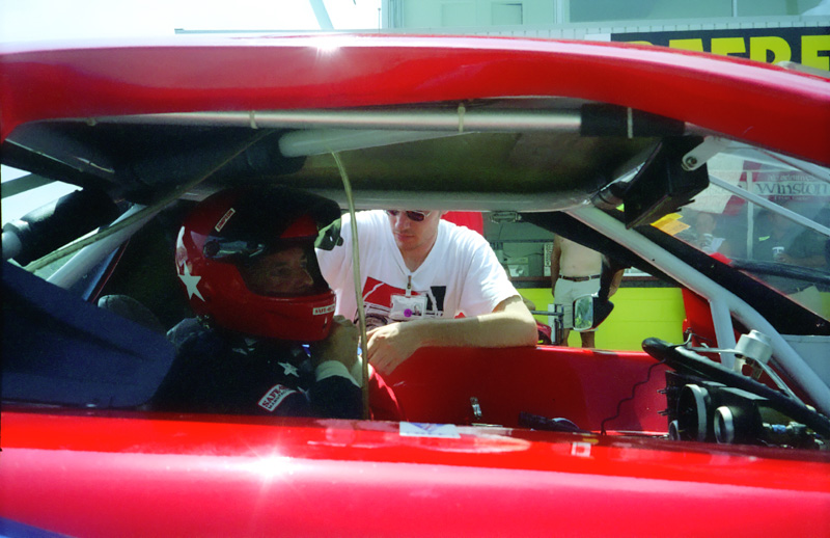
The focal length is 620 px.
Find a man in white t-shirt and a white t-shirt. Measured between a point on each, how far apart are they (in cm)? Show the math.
Man in white t-shirt: at (423, 286), depth ≈ 174.9 cm
White t-shirt: at (434, 279), depth ≈ 175.6 cm
Offset across the image ≈ 3.4 cm
Depth offset = 175.6 − 174.9 = 0.7 cm
Straight-line distance = √(offset across the image² + depth offset²) = √(3.4² + 0.7²) = 3.5 cm
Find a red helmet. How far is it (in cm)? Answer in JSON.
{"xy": [246, 245], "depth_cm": 102.1}
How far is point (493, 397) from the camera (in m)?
1.50
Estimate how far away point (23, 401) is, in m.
0.75
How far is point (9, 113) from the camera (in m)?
0.68
